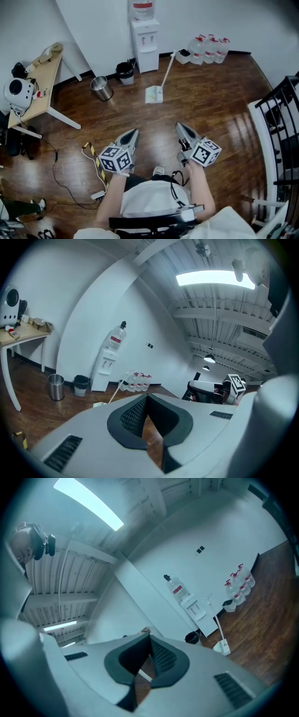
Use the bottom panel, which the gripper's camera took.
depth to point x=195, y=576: 1.31 metres
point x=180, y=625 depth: 1.25 metres
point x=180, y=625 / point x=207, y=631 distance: 0.54 metres
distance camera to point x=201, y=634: 1.21 metres
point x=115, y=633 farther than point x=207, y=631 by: 1.27 metres
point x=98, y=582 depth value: 2.23 metres
